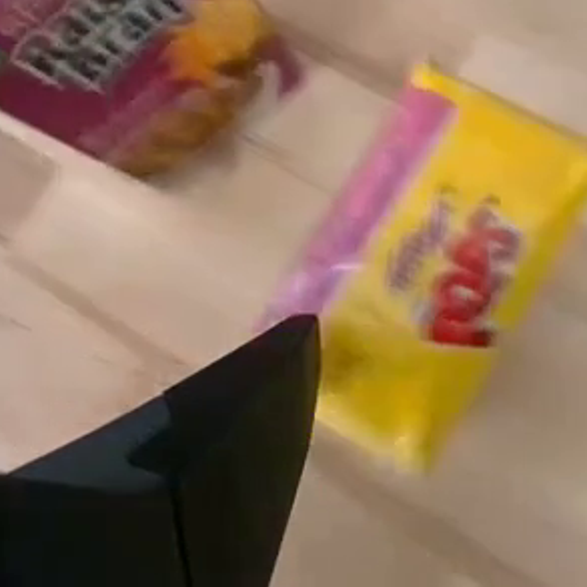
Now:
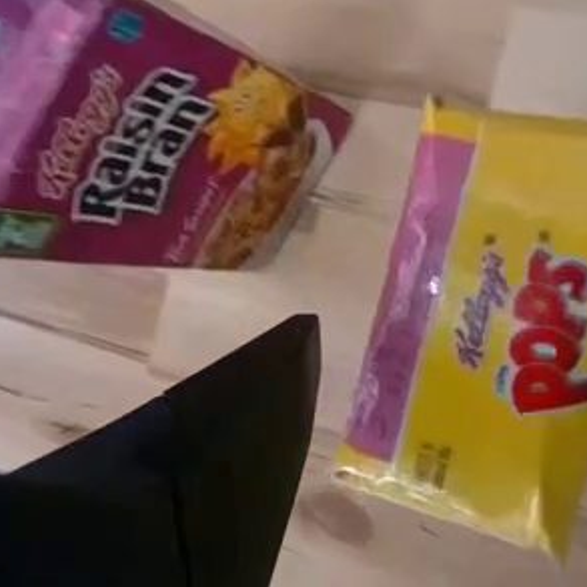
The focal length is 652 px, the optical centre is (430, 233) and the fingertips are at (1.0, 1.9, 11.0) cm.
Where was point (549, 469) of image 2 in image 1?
[435, 399]
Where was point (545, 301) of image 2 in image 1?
[478, 252]
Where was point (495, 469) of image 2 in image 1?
[391, 387]
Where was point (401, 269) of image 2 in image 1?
[360, 189]
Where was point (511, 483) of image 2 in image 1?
[399, 403]
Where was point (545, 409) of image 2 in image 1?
[447, 344]
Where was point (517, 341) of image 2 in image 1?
[442, 278]
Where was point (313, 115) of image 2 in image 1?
[272, 58]
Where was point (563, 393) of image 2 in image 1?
[467, 334]
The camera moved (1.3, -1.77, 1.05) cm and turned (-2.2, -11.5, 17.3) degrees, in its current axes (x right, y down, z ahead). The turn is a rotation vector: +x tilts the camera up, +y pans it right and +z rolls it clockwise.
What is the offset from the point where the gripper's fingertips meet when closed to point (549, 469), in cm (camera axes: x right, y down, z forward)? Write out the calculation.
Same point in image 1: (435, 399)
Lens distortion: small
With the camera's turn undone = (435, 399) rotated by (2.2, 11.5, -17.3) degrees = (612, 348)
Shift in y = 348 - 469 = -121 px
Pixels from centre = 348 - 233 = 115 px
Depth = (focal length · move down - pixels from centre · move ahead) / shift = (652 · (-1.77) - 115 · 1.05) / (-121) = (-1154.04 - 120.75) / (-121) = -1274.79 / (-121) = 10.5 cm
Right of the camera = (x - centre x) · depth / focal length = (549 - 430) · 10.5 / 652 = 1.9 cm
Down from the camera = (y - centre y) · depth / focal length = (469 - 233) · 10.5 / 652 = 3.8 cm
Offset = (right, down, depth) - fingertips = (1.9, 3.8, 10.5) - (1.0, 1.9, 11.0) = (0.9, 1.9, -0.5) cm
Between the fingers? maybe
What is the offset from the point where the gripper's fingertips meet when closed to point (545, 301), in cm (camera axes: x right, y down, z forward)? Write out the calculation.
Same point in image 1: (478, 252)
Lens distortion: small
With the camera's turn undone = (478, 252) rotated by (2.2, 11.5, -17.3) degrees = (611, 192)
Shift in y = 192 - 301 = -109 px
Pixels from centre = 192 - 233 = -41 px
Depth = (focal length · move down - pixels from centre · move ahead) / shift = (652 · (-1.77) - (-41) · 1.05) / (-109) = (-1154.04 - (-43.05)) / (-109) = -1110.99 / (-109) = 10.2 cm
Right of the camera = (x - centre x) · depth / focal length = (545 - 430) · 10.2 / 652 = 1.8 cm
Down from the camera = (y - centre y) · depth / focal length = (301 - 233) · 10.2 / 652 = 1.1 cm
Offset = (right, down, depth) - fingertips = (1.8, 1.1, 10.2) - (1.0, 1.9, 11.0) = (0.8, -0.8, -0.8) cm
Between the fingers? maybe
